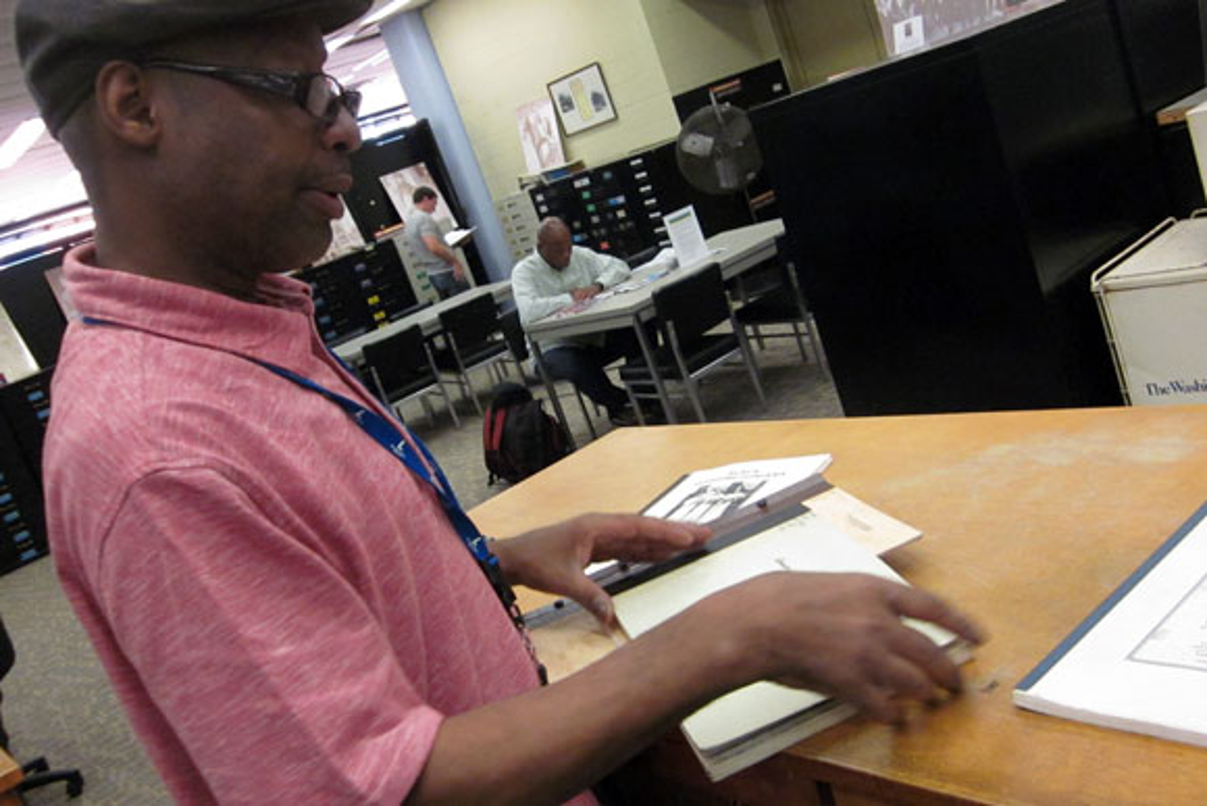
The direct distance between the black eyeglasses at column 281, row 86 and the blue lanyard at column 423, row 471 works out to 0.32 metres.
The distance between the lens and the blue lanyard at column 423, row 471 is 1.05 metres.
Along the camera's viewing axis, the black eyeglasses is 0.97 metres out.
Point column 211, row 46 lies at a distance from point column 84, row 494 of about 0.33 metres.
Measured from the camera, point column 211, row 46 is 0.94 metres away.
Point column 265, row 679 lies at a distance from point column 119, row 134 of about 0.40 metres.
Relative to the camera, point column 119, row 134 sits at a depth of 0.93 metres.
